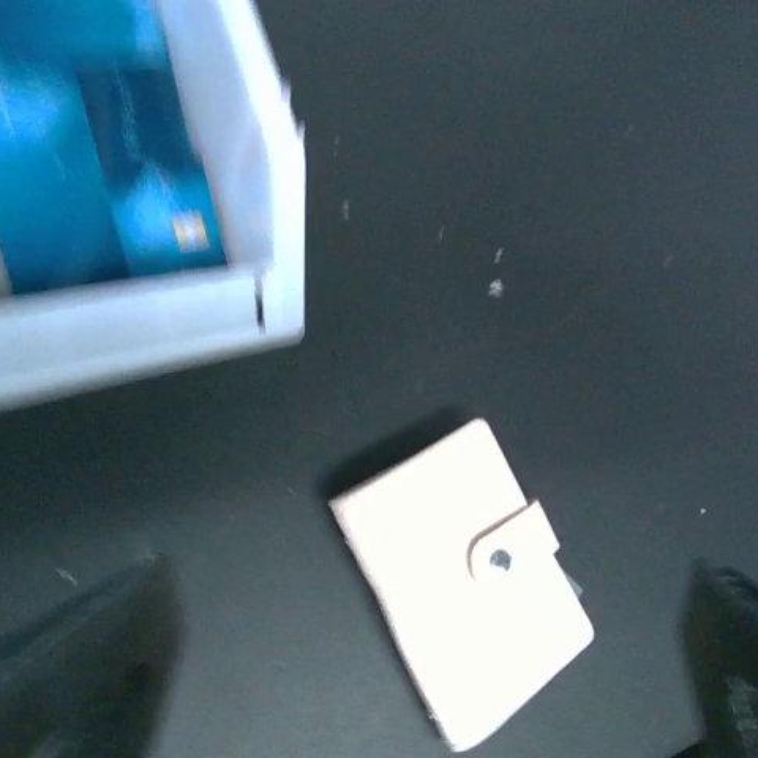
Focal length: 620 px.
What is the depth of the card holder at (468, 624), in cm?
25.5
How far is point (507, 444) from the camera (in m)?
0.294
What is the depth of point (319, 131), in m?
0.295
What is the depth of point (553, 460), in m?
0.303
